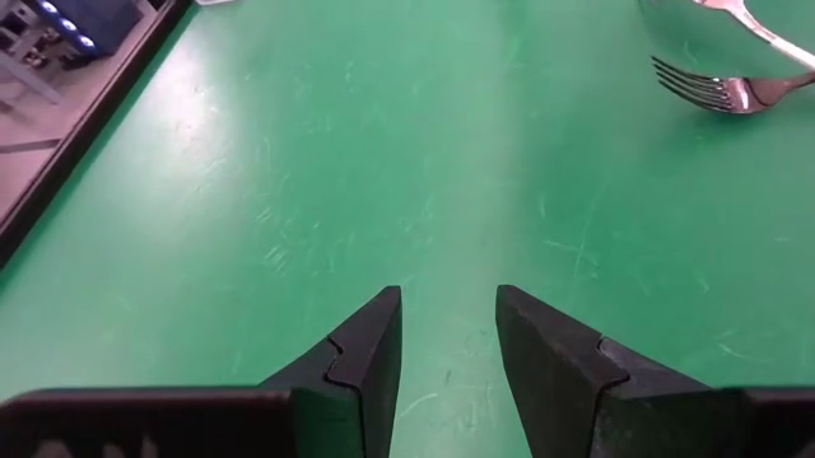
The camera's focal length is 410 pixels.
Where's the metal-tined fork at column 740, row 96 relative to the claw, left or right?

Right

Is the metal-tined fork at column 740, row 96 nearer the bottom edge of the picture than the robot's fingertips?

No

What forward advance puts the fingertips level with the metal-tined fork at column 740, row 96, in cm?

About 12.8 centimetres

